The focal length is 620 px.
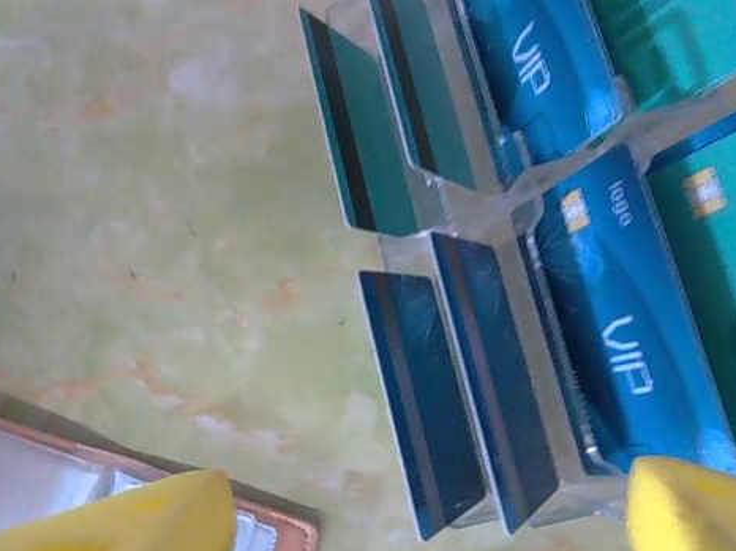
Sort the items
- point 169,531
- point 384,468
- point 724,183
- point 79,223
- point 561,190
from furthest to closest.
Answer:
point 79,223
point 384,468
point 561,190
point 724,183
point 169,531

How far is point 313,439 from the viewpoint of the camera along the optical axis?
245 millimetres

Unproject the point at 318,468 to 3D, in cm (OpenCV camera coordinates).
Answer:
(-1.9, 7.4, 24.3)

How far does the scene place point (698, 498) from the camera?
0.243 feet

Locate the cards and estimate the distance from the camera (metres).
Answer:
[526, 46], 0.181 metres

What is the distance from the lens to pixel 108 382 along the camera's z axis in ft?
0.854

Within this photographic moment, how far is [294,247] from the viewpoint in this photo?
10.18 inches

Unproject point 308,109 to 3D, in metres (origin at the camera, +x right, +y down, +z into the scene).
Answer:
(-0.025, -0.072, 0.268)

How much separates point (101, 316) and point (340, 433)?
11.1cm

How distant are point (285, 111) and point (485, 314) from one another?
5.30 inches

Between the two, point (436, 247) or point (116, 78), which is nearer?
point (436, 247)

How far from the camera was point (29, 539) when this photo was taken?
0.076 metres

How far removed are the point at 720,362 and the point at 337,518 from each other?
0.152 metres

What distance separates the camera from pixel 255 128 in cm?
27.0

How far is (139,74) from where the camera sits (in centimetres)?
28.2

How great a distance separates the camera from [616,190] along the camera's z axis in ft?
0.519

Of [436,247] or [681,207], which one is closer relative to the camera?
[681,207]

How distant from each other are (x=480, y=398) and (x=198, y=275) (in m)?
0.140
